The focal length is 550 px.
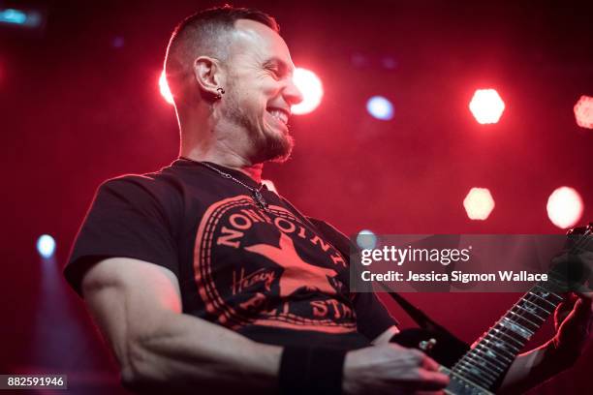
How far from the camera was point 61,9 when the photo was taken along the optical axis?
165 inches

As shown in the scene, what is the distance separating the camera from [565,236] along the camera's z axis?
2.20m

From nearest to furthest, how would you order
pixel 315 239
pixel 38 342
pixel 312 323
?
pixel 312 323, pixel 315 239, pixel 38 342

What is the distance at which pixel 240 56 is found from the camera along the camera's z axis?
2.49 meters

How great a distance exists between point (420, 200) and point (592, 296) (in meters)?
2.40

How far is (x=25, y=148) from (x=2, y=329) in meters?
1.33

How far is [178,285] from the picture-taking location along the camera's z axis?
64.7 inches

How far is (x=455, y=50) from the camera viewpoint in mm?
4438

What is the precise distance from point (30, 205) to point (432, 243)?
2884mm

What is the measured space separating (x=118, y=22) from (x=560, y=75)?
11.4 ft

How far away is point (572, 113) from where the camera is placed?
4238 mm

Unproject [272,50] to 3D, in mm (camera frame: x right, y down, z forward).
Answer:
(-109, -673, 2527)

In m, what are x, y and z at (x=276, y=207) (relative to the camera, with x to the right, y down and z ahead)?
(-0.08, 0.04, 2.16)

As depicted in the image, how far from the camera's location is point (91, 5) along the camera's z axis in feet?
13.9

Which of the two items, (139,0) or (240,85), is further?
(139,0)

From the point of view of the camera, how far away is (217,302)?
1656 mm

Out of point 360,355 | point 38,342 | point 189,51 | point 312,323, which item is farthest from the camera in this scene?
point 38,342

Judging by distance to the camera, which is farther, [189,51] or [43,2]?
[43,2]

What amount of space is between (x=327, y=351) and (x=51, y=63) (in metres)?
3.71

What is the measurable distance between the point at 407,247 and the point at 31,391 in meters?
2.76

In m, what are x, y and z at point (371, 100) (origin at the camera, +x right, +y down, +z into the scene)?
(0.61, -0.79, 4.45)

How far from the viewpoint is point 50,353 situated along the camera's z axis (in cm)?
410

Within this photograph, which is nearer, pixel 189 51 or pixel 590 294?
pixel 590 294
